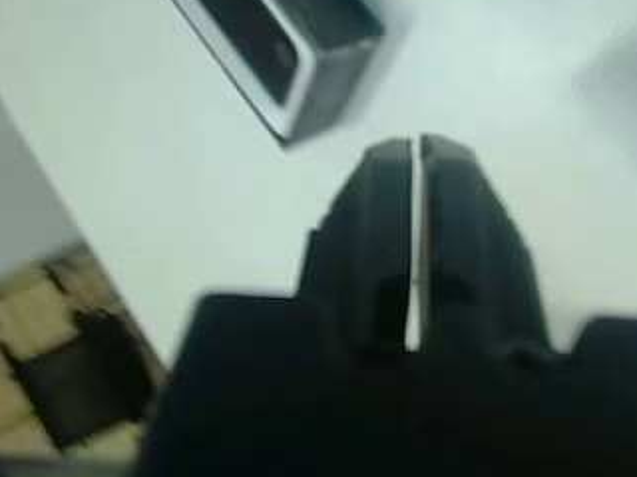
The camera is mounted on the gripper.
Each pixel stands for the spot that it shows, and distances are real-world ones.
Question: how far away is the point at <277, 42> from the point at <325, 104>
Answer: Close to 0.9 in.

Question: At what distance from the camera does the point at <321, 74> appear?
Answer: Maybe 6.3 in.

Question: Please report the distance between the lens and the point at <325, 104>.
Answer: The point at <325, 104> sits about 6.9 in away.

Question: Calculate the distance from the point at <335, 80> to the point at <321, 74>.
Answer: Best guess: 0.3 in.

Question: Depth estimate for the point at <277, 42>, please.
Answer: It's roughly 6.4 in from the lens.

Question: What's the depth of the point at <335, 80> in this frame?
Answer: I'd say 6.6 in.

